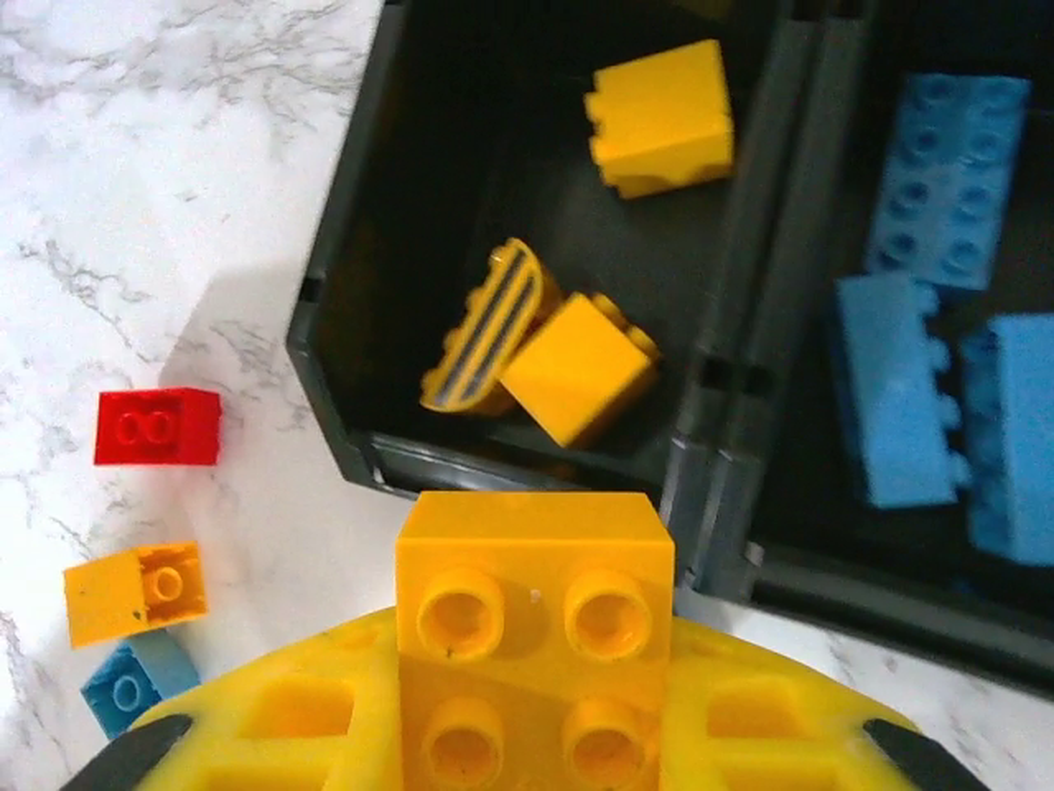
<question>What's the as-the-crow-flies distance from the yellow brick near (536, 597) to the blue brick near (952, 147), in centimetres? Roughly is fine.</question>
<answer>Around 19 centimetres, point to point.</answer>
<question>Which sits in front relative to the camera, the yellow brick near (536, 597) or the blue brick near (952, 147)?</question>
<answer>The nearer one is the yellow brick.</answer>
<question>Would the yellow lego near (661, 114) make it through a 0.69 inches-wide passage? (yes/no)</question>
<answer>no</answer>
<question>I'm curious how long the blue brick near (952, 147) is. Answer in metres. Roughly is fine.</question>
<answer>I'd guess 0.06 metres.</answer>
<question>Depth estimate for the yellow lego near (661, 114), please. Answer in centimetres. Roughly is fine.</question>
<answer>Maybe 20 centimetres.</answer>
